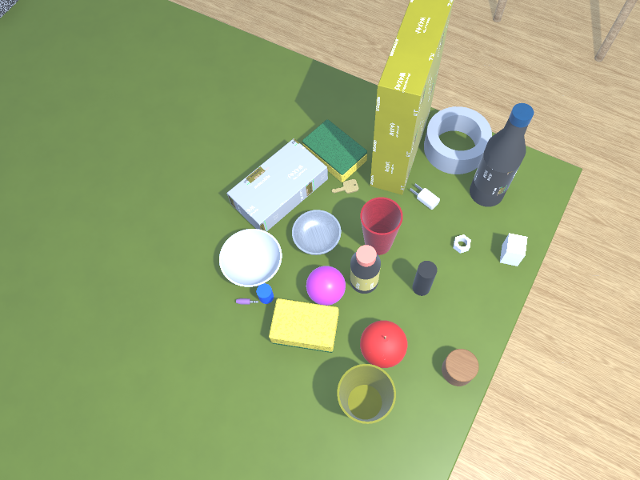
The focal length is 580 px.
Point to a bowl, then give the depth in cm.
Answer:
(316, 232), 99.9 cm

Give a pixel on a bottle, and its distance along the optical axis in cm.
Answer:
[502, 158], 87.9 cm

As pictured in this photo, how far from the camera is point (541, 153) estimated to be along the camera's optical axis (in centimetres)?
105.1

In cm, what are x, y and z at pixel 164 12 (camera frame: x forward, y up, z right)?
(123.4, 48.7, -33.3)

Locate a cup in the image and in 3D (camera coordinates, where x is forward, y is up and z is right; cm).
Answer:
(366, 394), at (88.2, -23.6, 7.2)

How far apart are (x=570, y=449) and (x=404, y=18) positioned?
1202 millimetres

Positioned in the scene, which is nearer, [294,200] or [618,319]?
[294,200]

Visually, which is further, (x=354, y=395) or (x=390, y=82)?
(x=354, y=395)

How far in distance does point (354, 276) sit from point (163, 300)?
12.72 inches

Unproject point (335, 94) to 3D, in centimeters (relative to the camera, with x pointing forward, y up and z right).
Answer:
(112.4, 28.3, 3.0)

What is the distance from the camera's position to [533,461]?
4.857ft

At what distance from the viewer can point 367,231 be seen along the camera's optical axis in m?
0.895

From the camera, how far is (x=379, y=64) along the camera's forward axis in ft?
6.681

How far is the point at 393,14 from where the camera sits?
213.0 centimetres

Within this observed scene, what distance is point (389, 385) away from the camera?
2.703 ft

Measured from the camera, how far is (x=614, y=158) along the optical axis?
6.037ft

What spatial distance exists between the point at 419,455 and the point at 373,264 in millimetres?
288

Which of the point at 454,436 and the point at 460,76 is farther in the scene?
the point at 460,76

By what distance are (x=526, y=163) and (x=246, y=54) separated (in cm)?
59.3

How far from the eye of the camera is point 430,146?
1.021m
